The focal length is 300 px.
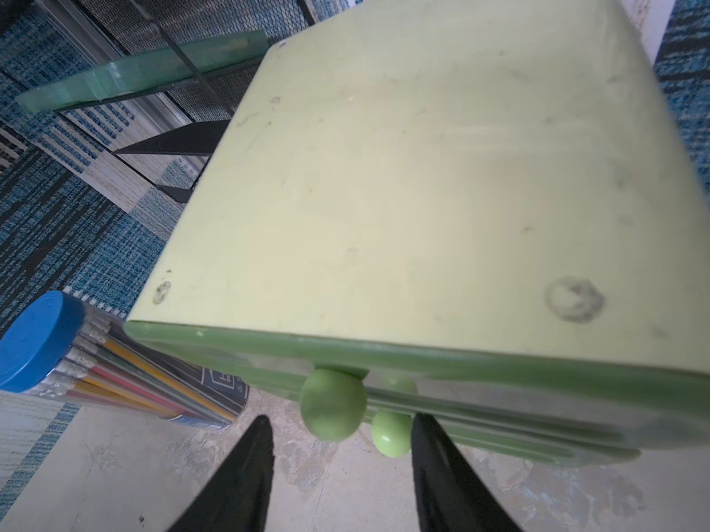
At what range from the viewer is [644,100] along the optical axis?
0.080 m

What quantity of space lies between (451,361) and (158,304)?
0.108 metres

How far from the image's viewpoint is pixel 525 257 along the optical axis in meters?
0.072

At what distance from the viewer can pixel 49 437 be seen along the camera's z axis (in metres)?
0.487

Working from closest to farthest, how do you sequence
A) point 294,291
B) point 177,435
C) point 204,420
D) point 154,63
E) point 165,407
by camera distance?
point 294,291 → point 154,63 → point 165,407 → point 204,420 → point 177,435

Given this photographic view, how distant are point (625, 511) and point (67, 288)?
70.9cm

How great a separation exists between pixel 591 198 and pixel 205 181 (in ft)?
0.497

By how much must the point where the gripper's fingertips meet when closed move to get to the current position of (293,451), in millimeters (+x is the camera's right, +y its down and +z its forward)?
(-60, 125, 206)

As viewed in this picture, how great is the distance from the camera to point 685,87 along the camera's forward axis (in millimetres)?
214

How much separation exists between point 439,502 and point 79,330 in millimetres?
261

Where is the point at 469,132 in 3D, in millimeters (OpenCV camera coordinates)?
(36, -40, 97)

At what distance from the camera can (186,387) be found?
0.287m

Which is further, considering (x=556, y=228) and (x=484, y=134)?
(x=484, y=134)

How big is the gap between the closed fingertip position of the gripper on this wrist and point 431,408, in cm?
3.6

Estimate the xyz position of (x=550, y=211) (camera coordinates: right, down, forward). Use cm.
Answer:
(4.7, -1.2, 7.4)

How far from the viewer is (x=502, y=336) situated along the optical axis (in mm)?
67

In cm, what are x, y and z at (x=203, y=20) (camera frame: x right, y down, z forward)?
(-17.4, -26.2, 33.3)

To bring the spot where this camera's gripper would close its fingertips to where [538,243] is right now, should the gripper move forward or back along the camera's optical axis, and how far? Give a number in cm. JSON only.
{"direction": "back", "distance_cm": 2.4}

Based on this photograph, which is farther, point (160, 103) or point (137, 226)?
point (137, 226)

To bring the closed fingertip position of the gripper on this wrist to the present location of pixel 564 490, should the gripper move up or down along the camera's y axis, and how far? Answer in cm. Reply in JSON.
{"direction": "down", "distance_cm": 9.7}

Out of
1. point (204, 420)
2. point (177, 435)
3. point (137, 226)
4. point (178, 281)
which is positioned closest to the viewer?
point (178, 281)

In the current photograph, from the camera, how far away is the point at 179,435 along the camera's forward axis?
363mm

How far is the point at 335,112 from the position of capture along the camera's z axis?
0.430 feet

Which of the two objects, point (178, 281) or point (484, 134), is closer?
point (484, 134)

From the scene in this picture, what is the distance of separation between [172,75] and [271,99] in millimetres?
118

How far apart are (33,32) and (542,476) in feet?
2.462

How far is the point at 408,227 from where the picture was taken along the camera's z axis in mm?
87
